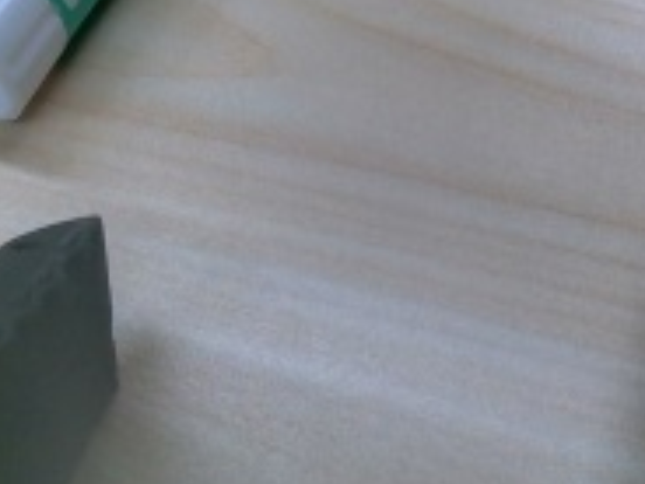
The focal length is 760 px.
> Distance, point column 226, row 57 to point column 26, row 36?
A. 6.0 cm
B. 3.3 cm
B.
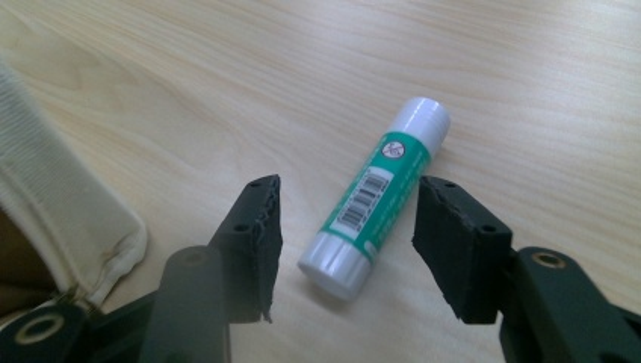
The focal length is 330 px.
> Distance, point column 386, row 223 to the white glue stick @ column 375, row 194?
1.2 cm
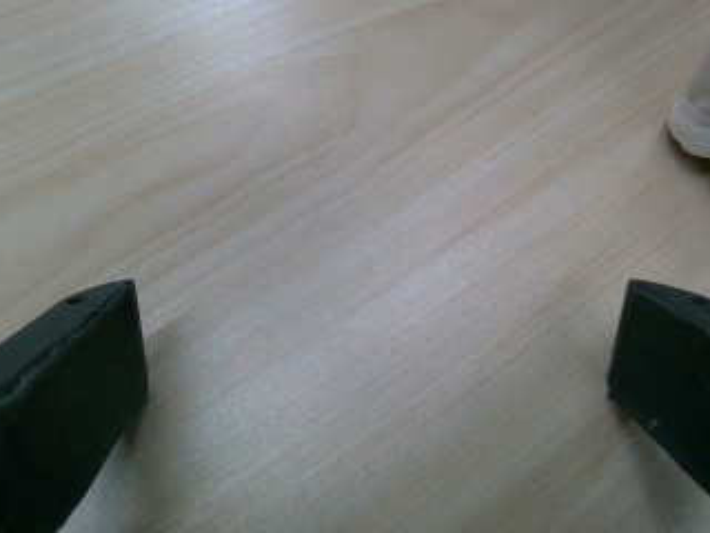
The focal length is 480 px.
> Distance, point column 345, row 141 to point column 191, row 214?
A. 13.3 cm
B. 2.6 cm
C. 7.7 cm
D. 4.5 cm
D.
